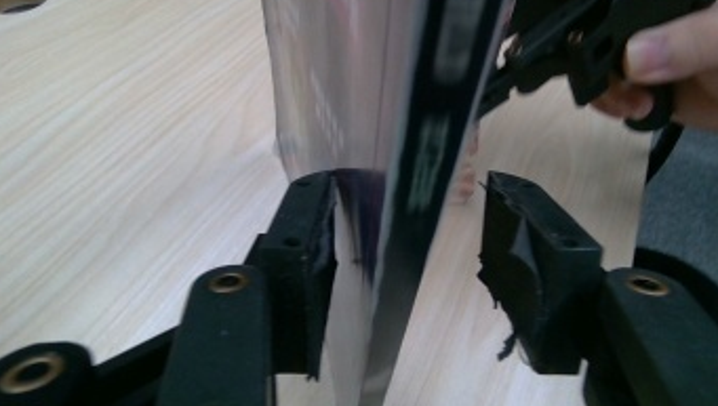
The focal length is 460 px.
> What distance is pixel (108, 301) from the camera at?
I'd say 23.0 centimetres.
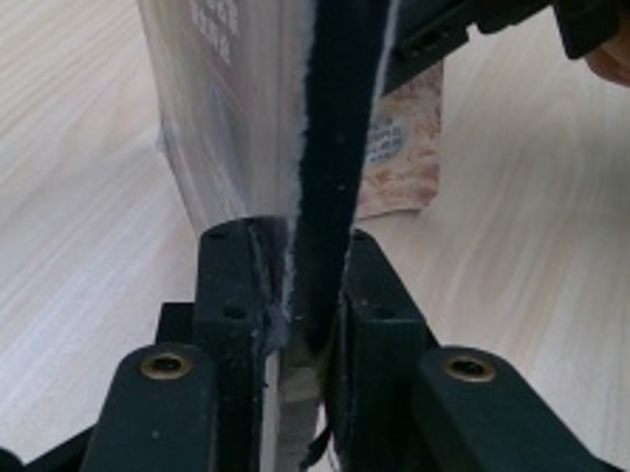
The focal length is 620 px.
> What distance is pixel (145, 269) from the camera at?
I'd say 23.9 centimetres.
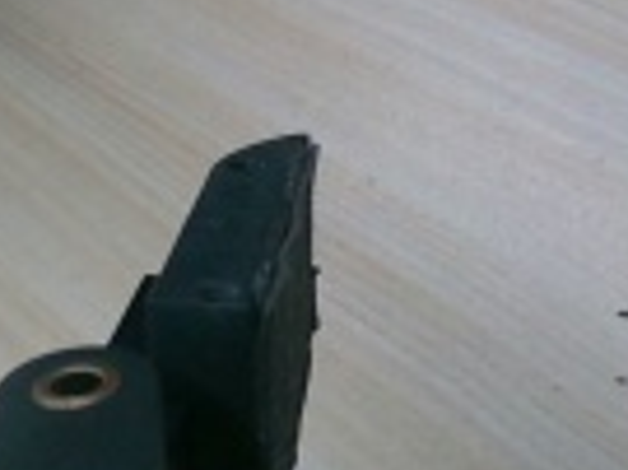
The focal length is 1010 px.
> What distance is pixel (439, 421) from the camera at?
I'd say 16.2 centimetres.
